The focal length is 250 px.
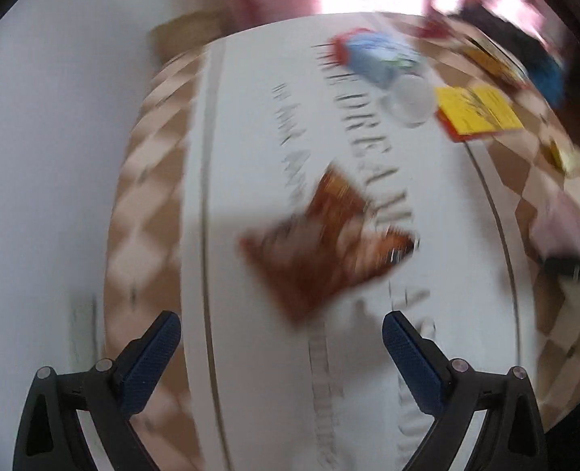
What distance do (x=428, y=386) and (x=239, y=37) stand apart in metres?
0.405

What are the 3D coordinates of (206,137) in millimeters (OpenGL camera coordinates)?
(-73, 87, -199)

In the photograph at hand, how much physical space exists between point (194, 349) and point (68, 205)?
0.570m

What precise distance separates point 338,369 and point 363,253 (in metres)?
0.066

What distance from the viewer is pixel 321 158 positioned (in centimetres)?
16.7

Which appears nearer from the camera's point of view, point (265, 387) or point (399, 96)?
point (265, 387)

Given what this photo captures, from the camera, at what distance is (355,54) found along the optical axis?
6.72 inches

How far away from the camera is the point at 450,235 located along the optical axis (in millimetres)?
131

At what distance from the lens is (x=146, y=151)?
0.214 m

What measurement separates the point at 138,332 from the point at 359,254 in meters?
0.165

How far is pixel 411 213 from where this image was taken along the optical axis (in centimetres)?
14.1

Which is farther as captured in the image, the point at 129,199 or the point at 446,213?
the point at 129,199

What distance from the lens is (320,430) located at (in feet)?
0.362

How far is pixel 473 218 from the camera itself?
5.16 inches

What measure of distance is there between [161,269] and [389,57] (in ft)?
0.823

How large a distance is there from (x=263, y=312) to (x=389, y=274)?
0.250 ft

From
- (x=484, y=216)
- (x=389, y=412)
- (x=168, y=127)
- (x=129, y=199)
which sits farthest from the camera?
(x=168, y=127)

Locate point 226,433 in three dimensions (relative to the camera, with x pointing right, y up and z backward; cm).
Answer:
(-4.0, -12.8, -11.9)

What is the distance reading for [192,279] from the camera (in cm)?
15.7

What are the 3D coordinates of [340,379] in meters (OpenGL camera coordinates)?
(0.029, -0.080, -0.119)

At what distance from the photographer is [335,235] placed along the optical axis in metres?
0.124

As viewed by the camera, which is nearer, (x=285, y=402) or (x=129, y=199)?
(x=285, y=402)

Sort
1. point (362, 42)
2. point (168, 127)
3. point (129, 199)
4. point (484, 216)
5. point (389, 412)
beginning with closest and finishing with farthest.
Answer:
1. point (389, 412)
2. point (484, 216)
3. point (362, 42)
4. point (129, 199)
5. point (168, 127)
